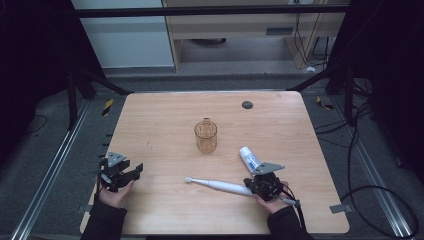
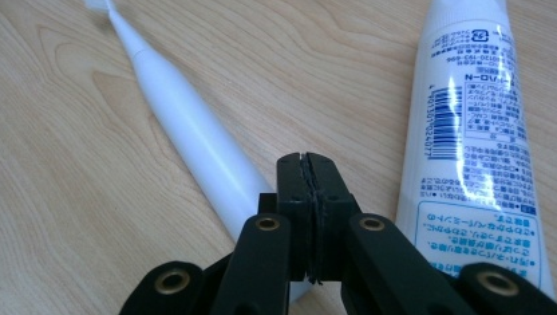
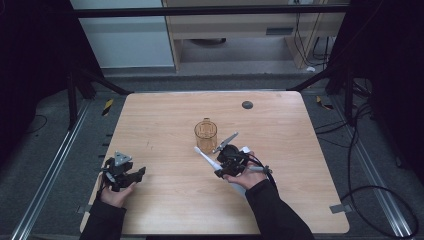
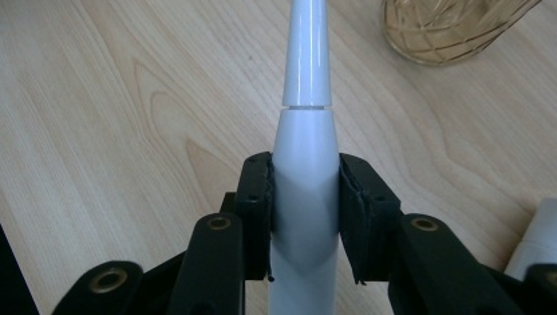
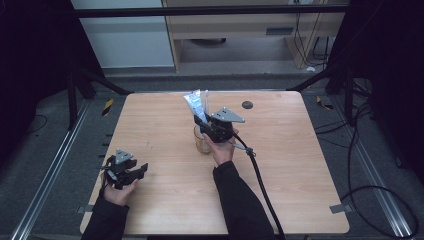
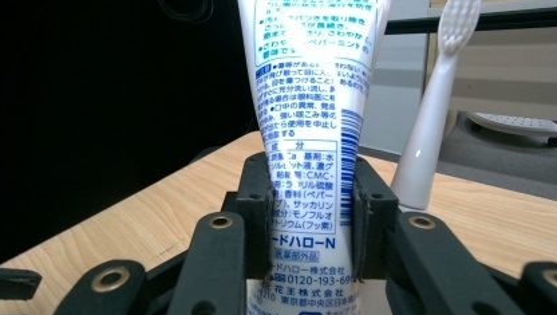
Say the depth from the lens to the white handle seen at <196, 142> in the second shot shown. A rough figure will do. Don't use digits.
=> One hundred thirty-eight millimetres
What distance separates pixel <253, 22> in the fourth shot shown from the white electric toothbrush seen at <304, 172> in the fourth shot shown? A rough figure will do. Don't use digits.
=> One hundred forty-seven millimetres
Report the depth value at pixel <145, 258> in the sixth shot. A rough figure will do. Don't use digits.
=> Three hundred seven millimetres
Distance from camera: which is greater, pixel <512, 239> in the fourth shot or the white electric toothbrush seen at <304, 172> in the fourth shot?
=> Pixel <512, 239> in the fourth shot
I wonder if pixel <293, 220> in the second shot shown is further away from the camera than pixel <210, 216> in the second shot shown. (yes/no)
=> No
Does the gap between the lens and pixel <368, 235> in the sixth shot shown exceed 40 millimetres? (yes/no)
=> Yes
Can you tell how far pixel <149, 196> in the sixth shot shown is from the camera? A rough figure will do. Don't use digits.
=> Four hundred fourteen millimetres
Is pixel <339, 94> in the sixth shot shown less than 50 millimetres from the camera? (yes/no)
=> No
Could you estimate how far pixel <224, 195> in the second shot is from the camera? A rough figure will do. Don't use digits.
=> One hundred twenty-eight millimetres
